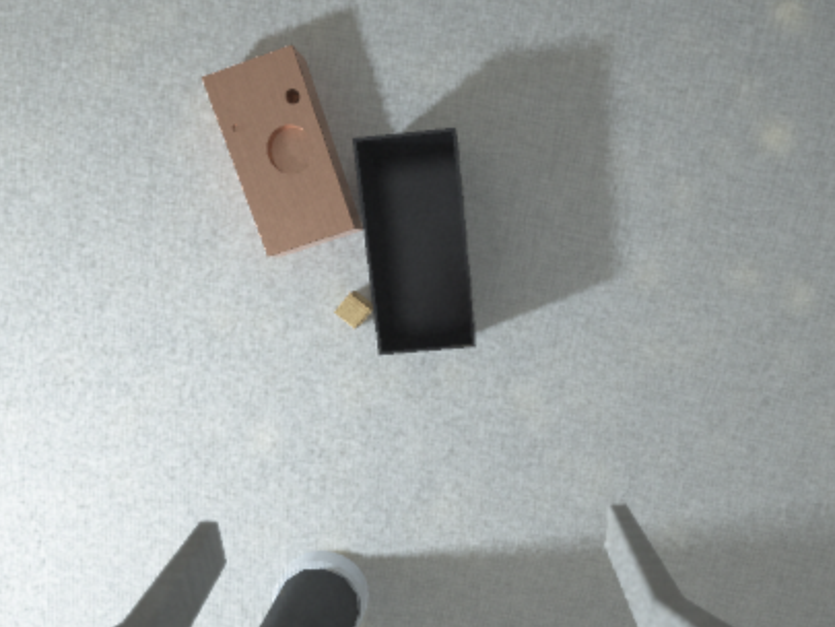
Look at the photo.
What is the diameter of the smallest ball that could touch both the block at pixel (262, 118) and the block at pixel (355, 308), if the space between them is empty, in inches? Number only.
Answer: 1.9
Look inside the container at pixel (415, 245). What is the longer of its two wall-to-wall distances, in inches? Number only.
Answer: 6.2
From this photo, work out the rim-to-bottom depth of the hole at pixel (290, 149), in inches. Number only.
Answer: 0.4
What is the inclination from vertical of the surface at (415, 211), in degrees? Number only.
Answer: 90
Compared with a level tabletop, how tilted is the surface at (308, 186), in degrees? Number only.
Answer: 0
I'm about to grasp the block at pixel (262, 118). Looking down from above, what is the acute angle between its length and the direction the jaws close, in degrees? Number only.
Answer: 74
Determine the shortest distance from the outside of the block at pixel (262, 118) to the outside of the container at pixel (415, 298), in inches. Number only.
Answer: 0.6
